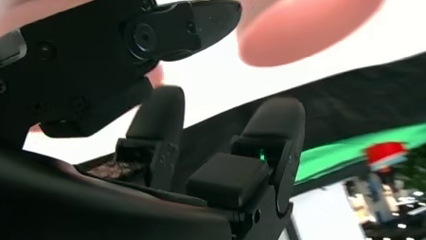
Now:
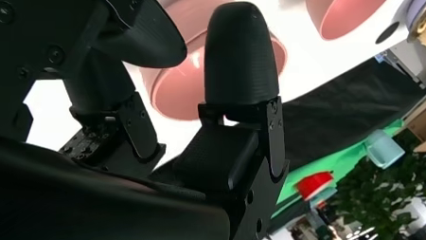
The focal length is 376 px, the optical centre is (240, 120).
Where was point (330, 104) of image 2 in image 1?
[422, 72]
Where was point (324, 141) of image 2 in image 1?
[405, 111]
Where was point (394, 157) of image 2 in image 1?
out of view
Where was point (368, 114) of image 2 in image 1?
out of view
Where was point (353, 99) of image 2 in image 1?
out of view
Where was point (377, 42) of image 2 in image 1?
out of view
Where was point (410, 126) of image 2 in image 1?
out of view
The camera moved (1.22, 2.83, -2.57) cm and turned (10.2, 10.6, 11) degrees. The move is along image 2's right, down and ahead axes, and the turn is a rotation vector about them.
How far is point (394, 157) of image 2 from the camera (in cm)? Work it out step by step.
Match in image 1: out of view, so can't triangulate
Depth by eye ≈ 99.8 cm
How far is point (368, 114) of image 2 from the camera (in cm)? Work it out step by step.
Match in image 1: out of view, so can't triangulate
Depth by eye ≈ 101.2 cm
